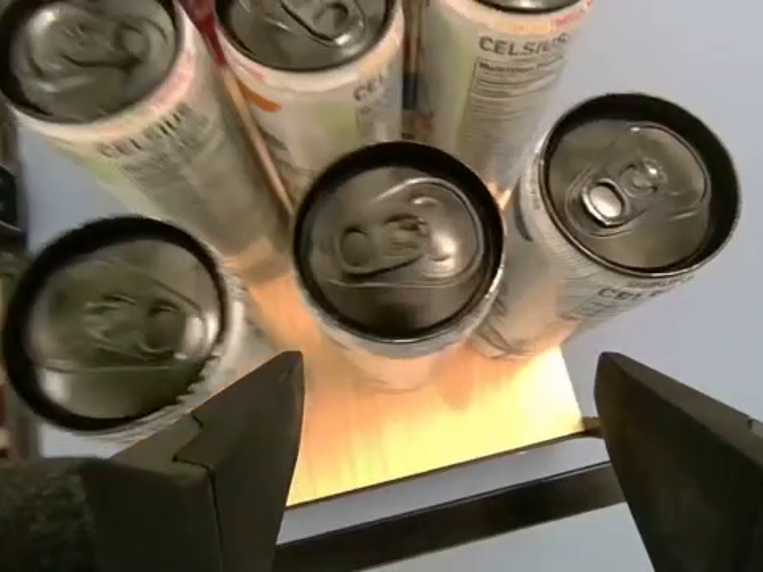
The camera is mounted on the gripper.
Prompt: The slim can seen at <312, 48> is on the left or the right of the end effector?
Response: left

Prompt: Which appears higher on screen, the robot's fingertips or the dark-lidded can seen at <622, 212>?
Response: the dark-lidded can seen at <622, 212>

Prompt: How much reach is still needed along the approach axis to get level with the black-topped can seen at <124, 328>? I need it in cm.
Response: 1.5

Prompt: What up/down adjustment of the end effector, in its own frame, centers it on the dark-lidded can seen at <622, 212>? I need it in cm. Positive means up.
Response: 2.7

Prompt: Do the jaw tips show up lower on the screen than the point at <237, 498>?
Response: no

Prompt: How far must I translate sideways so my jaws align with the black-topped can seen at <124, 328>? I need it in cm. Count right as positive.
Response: -7.8

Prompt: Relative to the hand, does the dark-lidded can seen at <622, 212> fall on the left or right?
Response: right

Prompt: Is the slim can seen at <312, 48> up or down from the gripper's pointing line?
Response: up

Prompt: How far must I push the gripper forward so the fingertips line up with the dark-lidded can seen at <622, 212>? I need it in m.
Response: 0.036

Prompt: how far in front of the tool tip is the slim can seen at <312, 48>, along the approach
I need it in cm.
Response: 6.5

